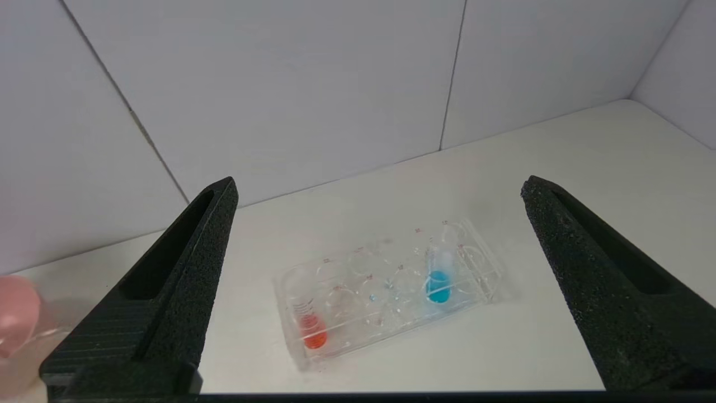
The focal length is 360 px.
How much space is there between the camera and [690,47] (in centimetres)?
55.8

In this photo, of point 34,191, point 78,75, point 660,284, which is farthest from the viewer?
point 34,191

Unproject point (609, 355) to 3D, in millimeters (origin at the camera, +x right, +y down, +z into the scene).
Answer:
(55, 33, 76)

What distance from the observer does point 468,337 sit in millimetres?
418

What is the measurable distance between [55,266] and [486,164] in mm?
660

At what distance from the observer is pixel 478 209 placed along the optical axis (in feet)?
1.752

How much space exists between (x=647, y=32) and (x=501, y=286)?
0.476 meters

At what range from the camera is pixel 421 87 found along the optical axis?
0.495 metres

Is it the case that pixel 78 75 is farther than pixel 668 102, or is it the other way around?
pixel 668 102

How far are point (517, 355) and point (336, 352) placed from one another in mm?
204

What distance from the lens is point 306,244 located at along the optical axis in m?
0.509

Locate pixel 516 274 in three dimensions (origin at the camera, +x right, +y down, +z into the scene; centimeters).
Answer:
(20.9, 9.8, 46.5)

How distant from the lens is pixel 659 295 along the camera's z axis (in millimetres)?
72

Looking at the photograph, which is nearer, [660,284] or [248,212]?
[660,284]

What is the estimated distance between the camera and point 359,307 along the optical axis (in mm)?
444

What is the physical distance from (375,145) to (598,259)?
48.1 centimetres

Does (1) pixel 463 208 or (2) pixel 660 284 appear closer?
(2) pixel 660 284

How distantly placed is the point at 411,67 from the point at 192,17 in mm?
261

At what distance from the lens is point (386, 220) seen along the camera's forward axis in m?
0.529

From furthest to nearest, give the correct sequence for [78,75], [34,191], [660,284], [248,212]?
[248,212] → [34,191] → [78,75] → [660,284]

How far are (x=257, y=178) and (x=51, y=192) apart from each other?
24.3cm

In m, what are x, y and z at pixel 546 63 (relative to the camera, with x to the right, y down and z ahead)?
(0.292, -0.205, 0.543)

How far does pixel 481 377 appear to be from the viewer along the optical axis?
39.1cm
